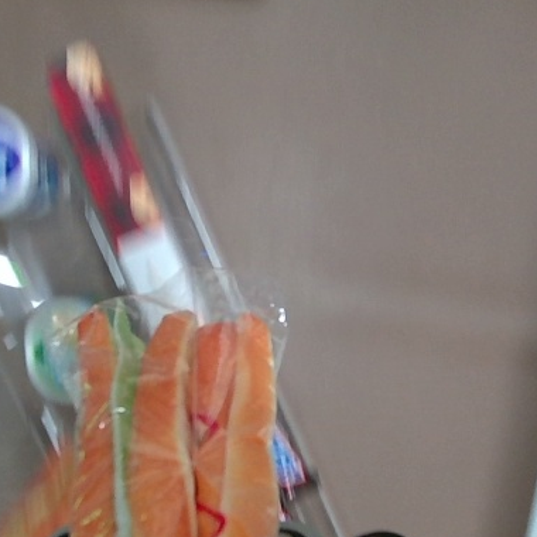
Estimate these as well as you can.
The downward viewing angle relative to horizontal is 81°.
